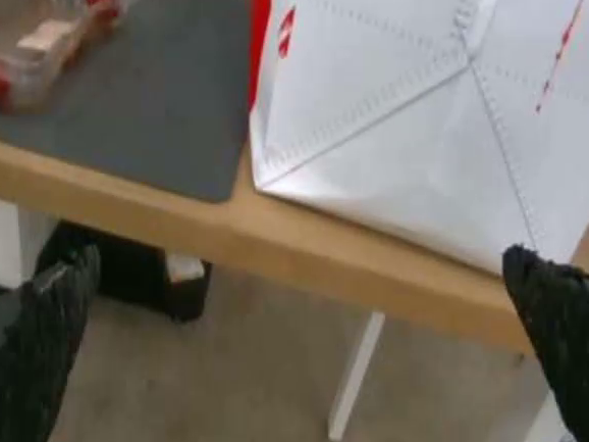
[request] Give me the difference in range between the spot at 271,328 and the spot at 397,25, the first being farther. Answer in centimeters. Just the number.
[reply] 117.0
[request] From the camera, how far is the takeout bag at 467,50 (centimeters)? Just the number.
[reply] 27.5
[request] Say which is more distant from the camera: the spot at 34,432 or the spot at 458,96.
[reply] spot at 458,96
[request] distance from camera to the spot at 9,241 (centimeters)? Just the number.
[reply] 118.1
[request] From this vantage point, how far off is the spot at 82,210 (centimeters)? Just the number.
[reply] 29.4
